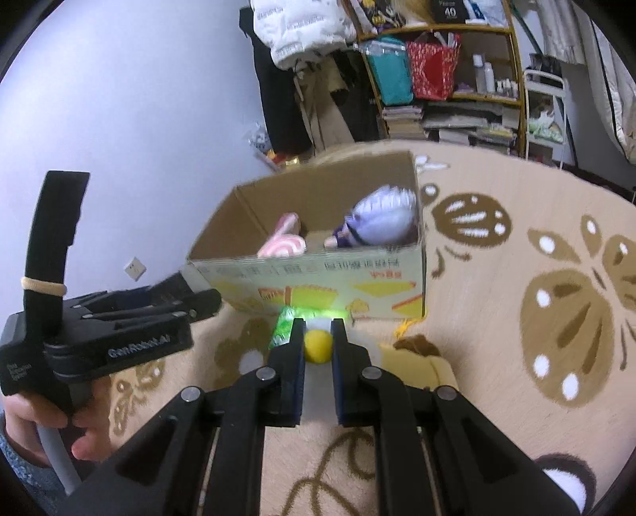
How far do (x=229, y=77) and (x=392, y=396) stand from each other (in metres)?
1.402

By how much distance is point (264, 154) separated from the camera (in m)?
1.146

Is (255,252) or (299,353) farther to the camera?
(255,252)

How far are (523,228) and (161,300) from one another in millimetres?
424

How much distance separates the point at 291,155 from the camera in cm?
113.7

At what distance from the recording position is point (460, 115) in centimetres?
82.1

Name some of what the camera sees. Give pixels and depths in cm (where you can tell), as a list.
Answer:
- rug (517, 357): 16.1 cm
- green pack (284, 328)
- yellow plush (421, 361): 17.3 cm

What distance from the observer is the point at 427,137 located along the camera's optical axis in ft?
3.152

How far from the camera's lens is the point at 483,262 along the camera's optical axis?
0.240m

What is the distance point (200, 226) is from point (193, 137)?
0.457 metres

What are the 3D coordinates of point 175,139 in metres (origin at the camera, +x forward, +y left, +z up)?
(0.891, 0.655, 0.572)

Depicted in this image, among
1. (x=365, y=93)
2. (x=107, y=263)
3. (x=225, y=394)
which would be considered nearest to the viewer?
(x=225, y=394)

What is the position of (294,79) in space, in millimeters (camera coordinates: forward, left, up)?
(864, 101, 816)

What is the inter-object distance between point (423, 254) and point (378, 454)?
0.445 ft

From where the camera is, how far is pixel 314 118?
1035 mm

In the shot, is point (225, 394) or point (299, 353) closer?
point (225, 394)

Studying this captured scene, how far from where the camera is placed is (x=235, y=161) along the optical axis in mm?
1150

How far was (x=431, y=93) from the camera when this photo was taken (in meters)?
0.730
